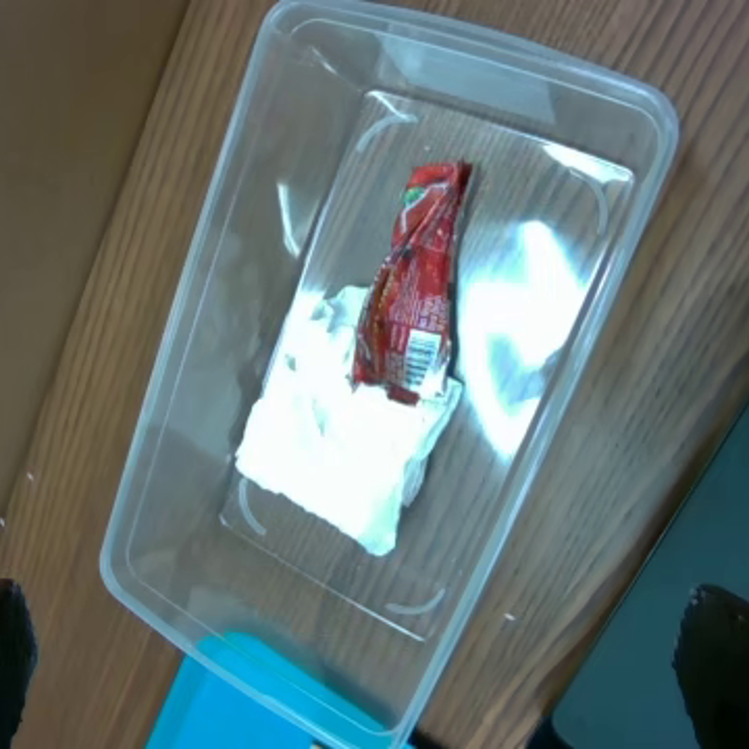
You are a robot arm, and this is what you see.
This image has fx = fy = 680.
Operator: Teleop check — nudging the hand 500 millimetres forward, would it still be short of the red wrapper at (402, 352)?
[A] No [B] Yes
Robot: A
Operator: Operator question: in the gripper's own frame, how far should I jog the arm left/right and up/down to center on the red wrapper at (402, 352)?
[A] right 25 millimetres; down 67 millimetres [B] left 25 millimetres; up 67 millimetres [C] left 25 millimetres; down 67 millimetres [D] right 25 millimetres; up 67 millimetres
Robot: A
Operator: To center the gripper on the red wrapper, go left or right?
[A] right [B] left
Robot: A
